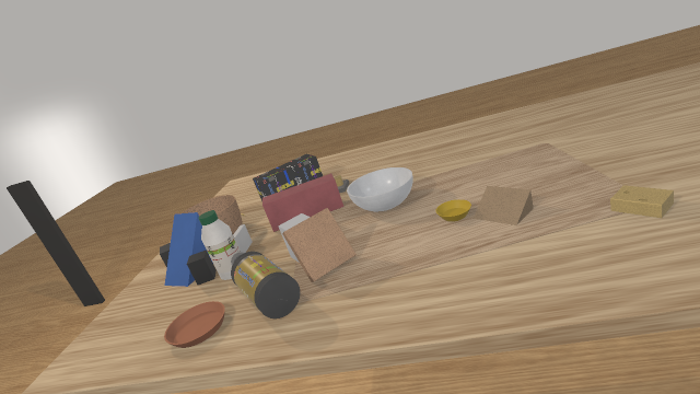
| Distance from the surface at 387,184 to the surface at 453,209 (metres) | 0.184 |
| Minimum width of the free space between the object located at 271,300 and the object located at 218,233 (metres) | 0.017 |
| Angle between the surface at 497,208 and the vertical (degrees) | 59 |
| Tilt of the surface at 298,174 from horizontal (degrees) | 90 |
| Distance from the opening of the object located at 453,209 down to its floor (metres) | 0.012 |
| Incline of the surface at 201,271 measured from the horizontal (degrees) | 90 |
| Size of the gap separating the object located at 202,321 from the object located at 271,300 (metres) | 0.033 |
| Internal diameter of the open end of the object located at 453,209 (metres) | 0.056 |
